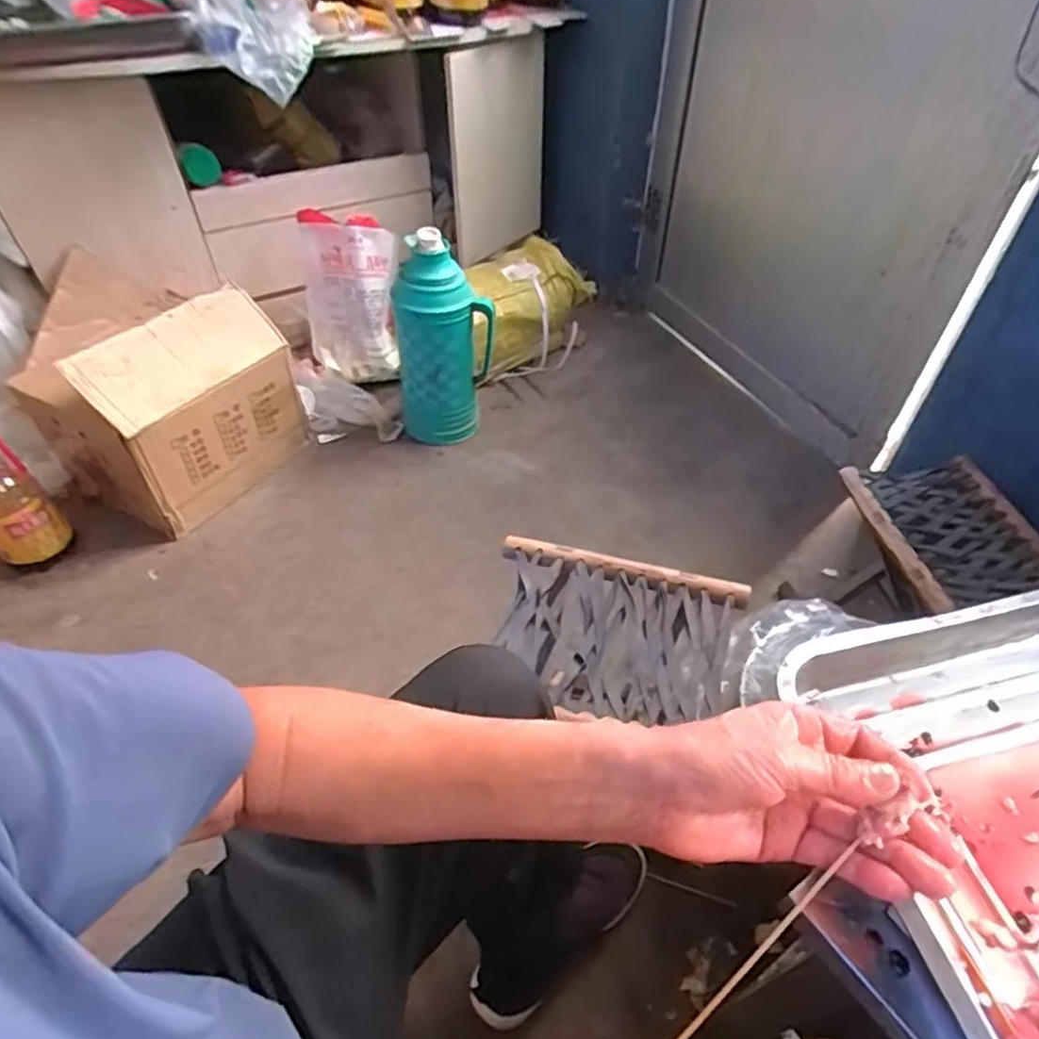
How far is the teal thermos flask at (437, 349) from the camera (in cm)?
122.5
